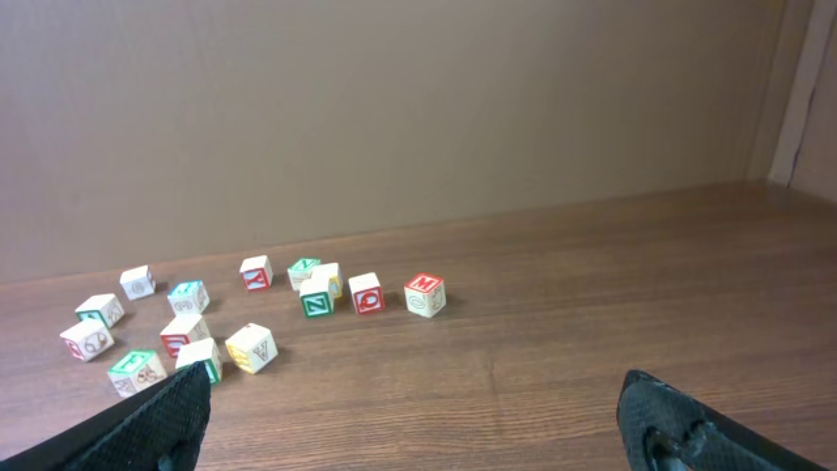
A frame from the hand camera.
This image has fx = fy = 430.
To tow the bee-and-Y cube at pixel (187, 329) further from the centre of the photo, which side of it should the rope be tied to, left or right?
Left.

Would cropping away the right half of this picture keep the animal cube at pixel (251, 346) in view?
Yes.

